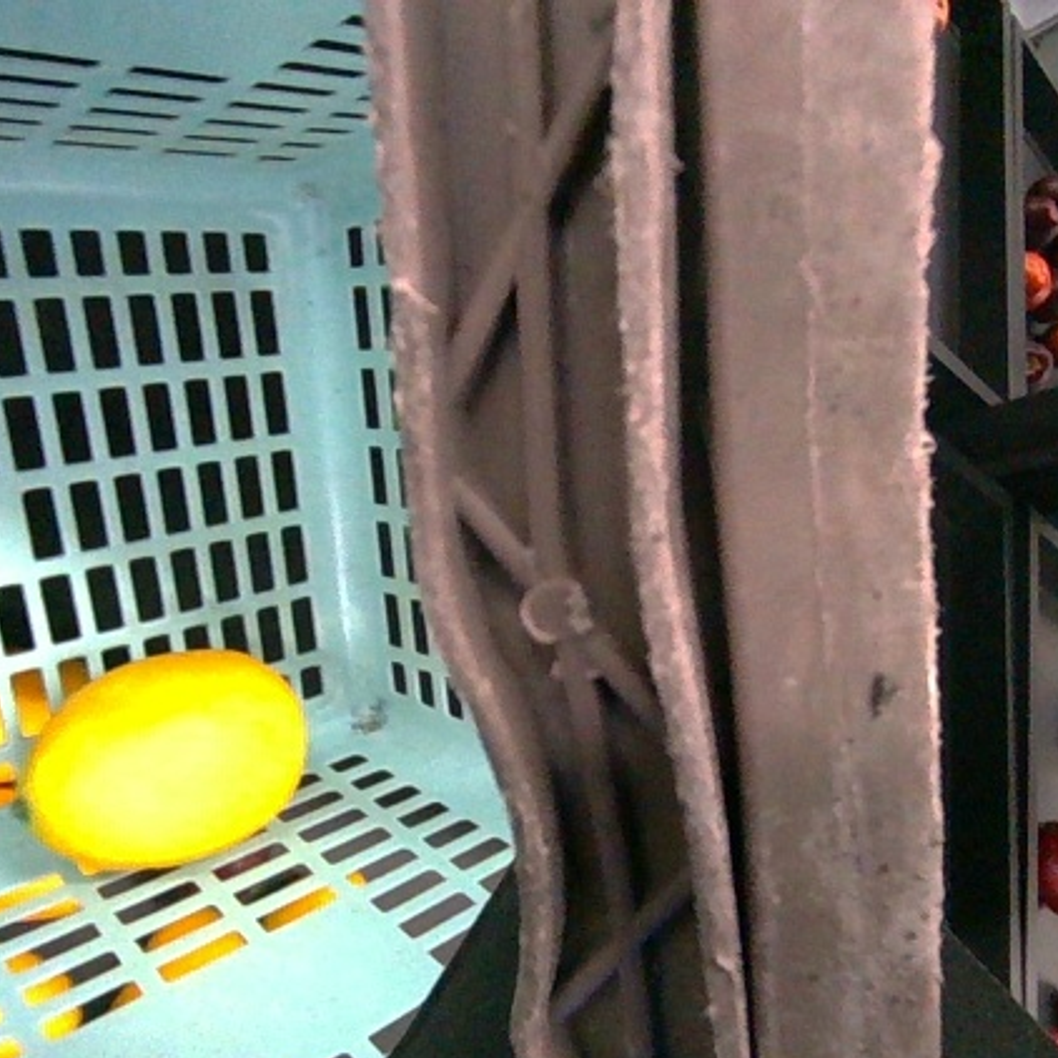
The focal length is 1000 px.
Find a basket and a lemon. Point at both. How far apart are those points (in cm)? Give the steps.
Basket: at (94, 424), depth ≈ 29.7 cm
Lemon: at (171, 758), depth ≈ 29.7 cm
Difference in the image plane ≈ 10.2 cm
Depth difference = 29.7 − 29.7 = 0.0 cm
Total distance = √(difference in the image plane² + depth difference²) = √(10.2² + 0.0²) = 10.2 cm
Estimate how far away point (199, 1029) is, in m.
0.257
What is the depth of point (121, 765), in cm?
29.1
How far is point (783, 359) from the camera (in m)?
0.069
